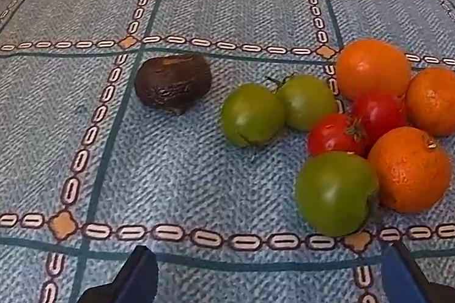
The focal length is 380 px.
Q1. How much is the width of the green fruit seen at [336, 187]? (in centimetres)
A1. 3 cm.

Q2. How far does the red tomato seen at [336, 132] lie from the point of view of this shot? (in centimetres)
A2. 16 cm.

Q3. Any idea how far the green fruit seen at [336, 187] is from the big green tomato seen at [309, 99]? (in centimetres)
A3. 6 cm.

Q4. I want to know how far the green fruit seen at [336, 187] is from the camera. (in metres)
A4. 0.14 m.

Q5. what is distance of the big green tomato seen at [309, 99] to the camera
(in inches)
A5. 7 in.

